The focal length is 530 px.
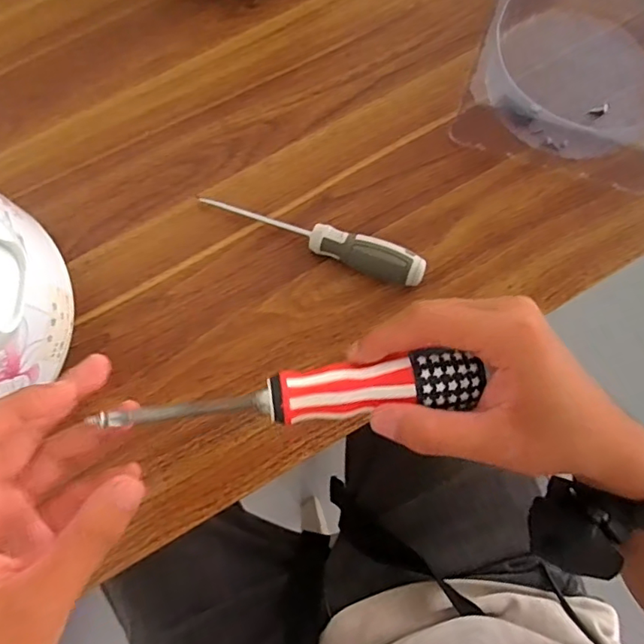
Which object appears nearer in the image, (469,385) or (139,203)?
(469,385)

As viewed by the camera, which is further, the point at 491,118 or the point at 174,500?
the point at 491,118

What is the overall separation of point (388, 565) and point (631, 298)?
4.331ft

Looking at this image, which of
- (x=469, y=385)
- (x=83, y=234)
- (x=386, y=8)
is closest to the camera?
(x=469, y=385)

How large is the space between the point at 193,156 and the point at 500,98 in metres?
0.261

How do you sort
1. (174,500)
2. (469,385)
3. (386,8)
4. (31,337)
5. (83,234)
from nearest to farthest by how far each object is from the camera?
(469,385)
(31,337)
(174,500)
(83,234)
(386,8)

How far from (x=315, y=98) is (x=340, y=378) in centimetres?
29.2

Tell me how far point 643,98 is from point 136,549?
52.4 centimetres

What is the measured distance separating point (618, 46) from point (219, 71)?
1.130 feet

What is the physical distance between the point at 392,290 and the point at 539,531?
191mm

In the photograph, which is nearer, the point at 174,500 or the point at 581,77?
the point at 174,500

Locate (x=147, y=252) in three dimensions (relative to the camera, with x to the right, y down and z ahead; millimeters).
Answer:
(-138, -56, 423)

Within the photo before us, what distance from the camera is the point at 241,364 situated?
39.8 centimetres

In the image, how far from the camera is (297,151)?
0.432 metres

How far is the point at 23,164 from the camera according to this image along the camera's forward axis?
16.89 inches

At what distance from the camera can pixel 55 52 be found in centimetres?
46.5

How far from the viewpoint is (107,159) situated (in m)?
0.437

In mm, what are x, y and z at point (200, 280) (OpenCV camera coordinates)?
(-94, -32, 413)

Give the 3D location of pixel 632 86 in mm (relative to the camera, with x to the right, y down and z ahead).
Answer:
(261, -198, 439)

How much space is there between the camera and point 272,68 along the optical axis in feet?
1.496

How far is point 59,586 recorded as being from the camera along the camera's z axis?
214 millimetres

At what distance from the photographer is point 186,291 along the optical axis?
411 millimetres

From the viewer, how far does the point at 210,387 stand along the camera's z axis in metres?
0.395
